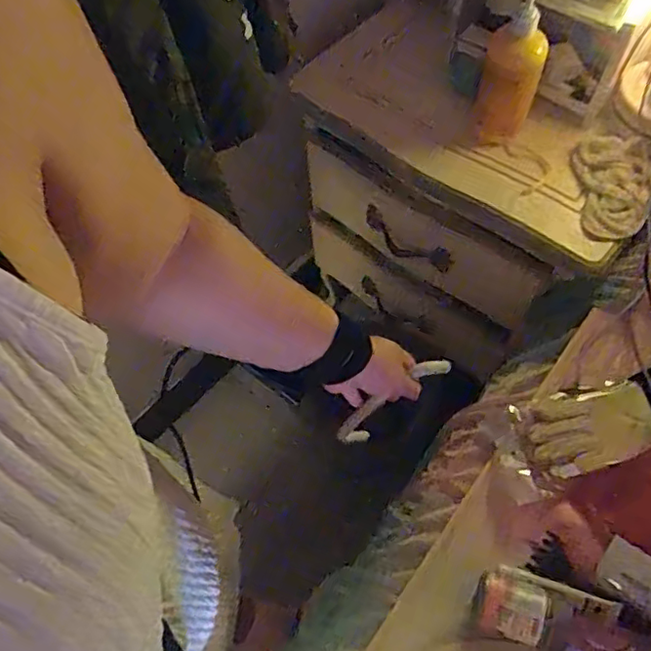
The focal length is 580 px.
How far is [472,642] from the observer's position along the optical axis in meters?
0.569

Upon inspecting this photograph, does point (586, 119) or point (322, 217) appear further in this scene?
point (322, 217)

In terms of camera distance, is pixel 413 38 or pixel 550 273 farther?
pixel 413 38

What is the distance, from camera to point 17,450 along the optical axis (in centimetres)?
15.5

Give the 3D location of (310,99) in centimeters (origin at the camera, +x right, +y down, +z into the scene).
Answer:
(-2.1, -34.0, 87.7)

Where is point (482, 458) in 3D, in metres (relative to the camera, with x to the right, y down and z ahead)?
(0.183, 0.154, 0.671)

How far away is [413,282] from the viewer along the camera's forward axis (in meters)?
0.957

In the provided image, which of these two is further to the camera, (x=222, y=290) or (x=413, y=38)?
(x=413, y=38)

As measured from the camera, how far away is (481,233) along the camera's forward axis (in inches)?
31.25

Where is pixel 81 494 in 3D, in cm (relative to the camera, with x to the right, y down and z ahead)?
(-7.0, 4.9, 17.1)

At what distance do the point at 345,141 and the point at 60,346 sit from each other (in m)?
0.774

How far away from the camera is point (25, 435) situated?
159 mm

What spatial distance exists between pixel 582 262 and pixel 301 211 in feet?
1.667

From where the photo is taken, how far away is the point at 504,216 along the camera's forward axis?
0.743 meters

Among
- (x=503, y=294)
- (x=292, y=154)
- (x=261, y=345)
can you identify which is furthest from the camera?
(x=292, y=154)

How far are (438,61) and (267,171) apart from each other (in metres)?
0.348

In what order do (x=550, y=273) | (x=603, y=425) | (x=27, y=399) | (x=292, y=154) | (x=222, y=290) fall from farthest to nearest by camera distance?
(x=292, y=154)
(x=550, y=273)
(x=603, y=425)
(x=222, y=290)
(x=27, y=399)

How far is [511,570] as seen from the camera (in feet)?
1.974

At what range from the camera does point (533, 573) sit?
60.0 cm

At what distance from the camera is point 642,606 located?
568 millimetres

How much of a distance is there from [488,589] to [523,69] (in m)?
0.617

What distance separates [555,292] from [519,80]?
283mm

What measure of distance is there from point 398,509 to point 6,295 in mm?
588
